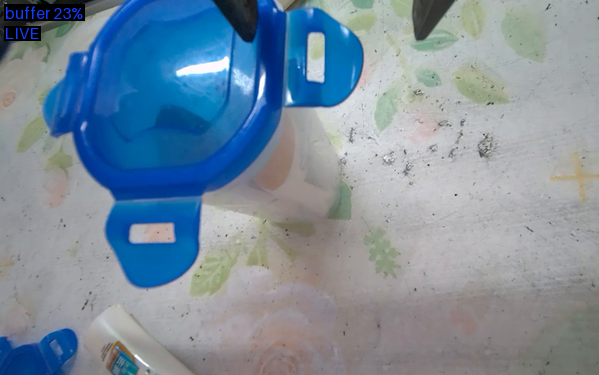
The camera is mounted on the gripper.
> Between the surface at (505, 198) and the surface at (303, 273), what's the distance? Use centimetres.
15.6 cm
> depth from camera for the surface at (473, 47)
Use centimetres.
21.1 cm
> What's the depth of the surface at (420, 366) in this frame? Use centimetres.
18.4 cm
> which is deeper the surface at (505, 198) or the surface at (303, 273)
the surface at (303, 273)
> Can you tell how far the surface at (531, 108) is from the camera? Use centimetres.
18.8 cm
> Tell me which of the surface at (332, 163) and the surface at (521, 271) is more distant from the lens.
the surface at (332, 163)
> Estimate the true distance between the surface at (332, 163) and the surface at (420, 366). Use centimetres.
14.8 cm
